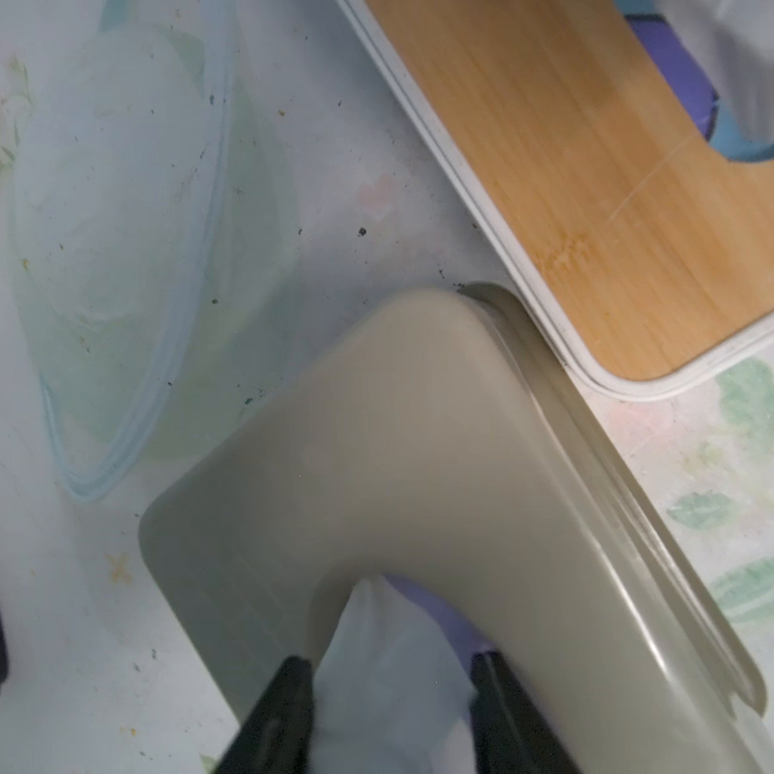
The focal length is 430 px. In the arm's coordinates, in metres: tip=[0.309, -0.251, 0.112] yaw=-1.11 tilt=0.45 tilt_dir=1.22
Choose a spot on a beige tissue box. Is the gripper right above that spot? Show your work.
Beige tissue box: at (430, 455)
Where the gripper would land: (392, 660)
Offset right in the image ~ 0.006 m
Offset up in the image ~ 0.042 m
Image right, in the arm's axes = (cos(yaw), sin(yaw)) = (cos(-1.11), sin(-1.11)) = (0.445, -0.896)
Image up, in the arm's axes = (-sin(yaw), cos(yaw)) = (0.896, 0.445)
Move = offset right * image right + offset up * image up = 0.006 * (0.445, -0.896) + 0.042 * (0.896, 0.445) = (0.040, 0.013) m
Target = tip + move = (0.309, -0.251) + (0.040, 0.013) = (0.349, -0.238) m
Distance to move = sqrt(0.040**2 + 0.013**2) = 0.042 m
Lined up (within 0.02 m)? 0.042 >= 0.02, so no
